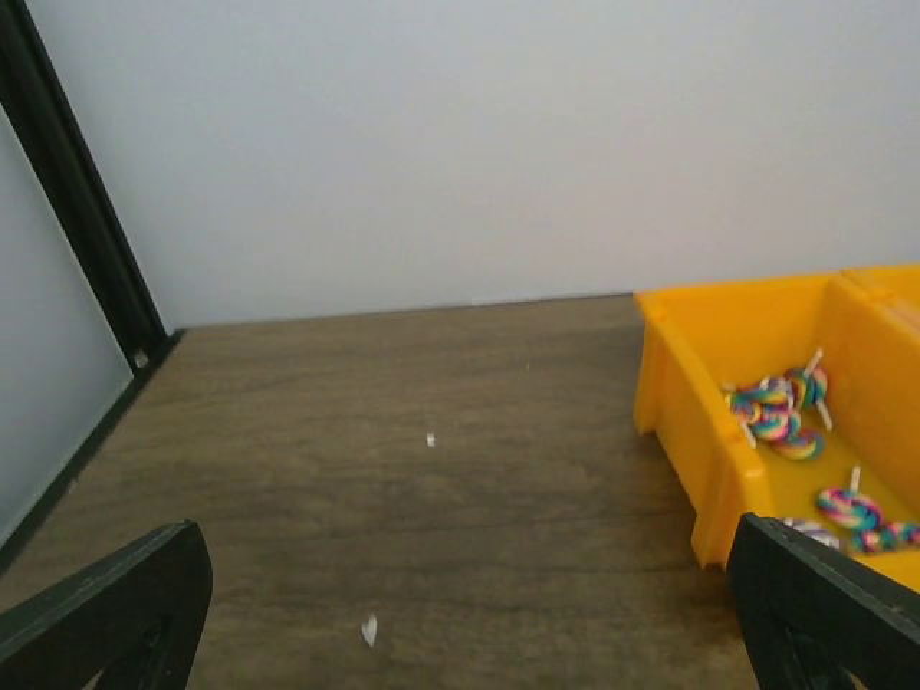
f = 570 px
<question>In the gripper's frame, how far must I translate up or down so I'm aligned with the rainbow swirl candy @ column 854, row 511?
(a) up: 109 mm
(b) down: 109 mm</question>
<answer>(b)</answer>
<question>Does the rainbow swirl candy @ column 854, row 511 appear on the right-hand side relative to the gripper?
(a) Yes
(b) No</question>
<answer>(a)</answer>
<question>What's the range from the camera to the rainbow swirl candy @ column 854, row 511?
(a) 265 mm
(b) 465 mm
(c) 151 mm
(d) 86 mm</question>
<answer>(a)</answer>
